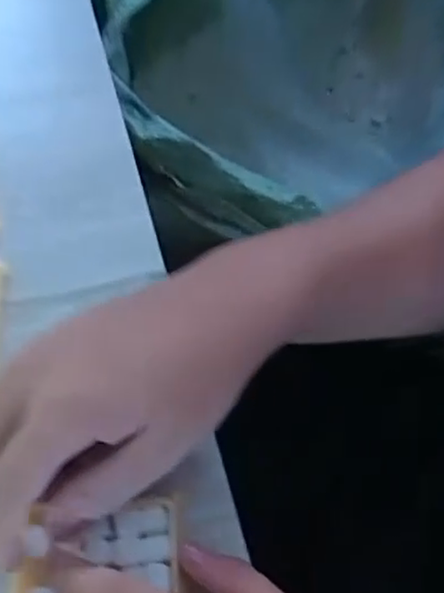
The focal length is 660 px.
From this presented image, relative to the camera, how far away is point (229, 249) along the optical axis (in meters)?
0.311

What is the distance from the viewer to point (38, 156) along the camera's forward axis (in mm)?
385

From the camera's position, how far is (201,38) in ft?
2.472

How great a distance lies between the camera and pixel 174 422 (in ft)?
0.858

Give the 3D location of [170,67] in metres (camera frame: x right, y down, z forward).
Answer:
(-0.057, -0.236, 0.763)

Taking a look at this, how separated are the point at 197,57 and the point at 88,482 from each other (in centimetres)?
60.4

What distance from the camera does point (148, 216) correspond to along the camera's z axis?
0.365m

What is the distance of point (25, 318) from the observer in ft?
1.086

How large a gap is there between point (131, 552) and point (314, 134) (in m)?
0.532

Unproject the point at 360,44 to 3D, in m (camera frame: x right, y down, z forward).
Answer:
(0.156, -0.278, 0.834)

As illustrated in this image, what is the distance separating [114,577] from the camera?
0.236m

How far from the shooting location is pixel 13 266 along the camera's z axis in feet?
1.130

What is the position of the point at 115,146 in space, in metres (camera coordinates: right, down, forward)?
(-0.060, -0.080, 0.387)

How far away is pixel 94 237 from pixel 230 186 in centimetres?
14.1

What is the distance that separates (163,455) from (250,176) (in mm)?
271

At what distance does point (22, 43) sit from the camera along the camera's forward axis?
43.2 cm
